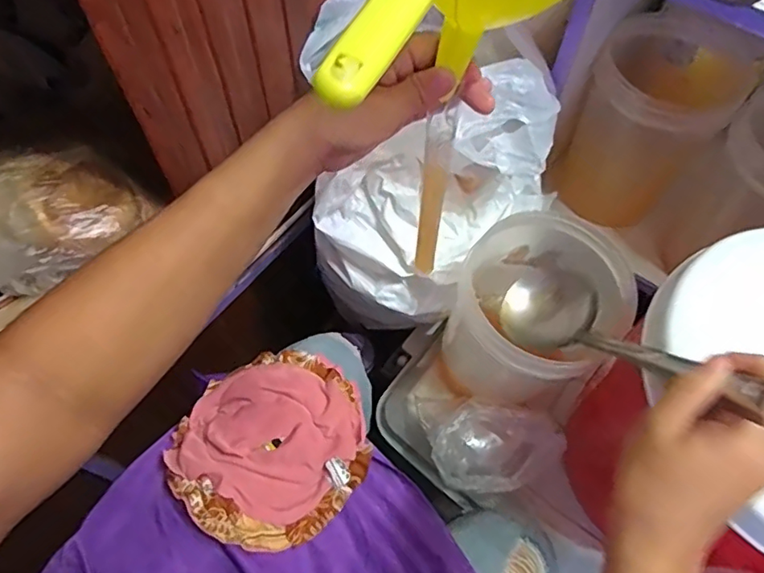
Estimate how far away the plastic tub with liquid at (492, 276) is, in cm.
61.7
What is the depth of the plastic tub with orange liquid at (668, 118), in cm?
72.2
